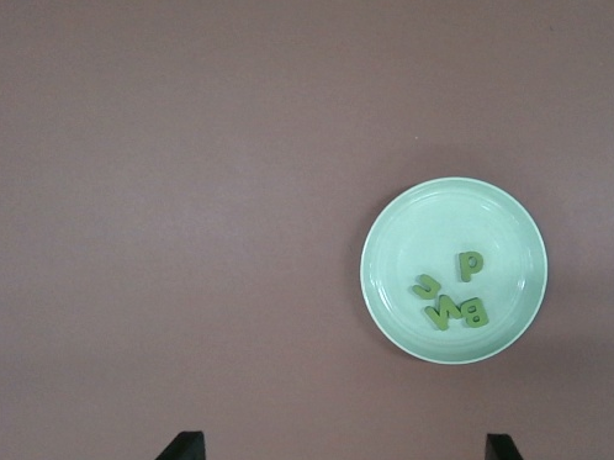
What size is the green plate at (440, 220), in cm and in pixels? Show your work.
Real size ~ 19.9 cm
Edge pixels: (360, 270), (546, 270)
Size in pixels = 546 - 360 = 186 px
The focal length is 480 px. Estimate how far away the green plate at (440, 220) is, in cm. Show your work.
Depth = focal length * real size / size in pixels = 480 * 19.9 / 186 = 51.4 cm
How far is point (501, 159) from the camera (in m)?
0.527
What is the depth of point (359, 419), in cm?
54.8
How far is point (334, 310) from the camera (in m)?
0.538
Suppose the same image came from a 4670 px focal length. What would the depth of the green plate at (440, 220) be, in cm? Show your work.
Depth = focal length * real size / size in pixels = 4670 * 19.9 / 186 = 499.6 cm
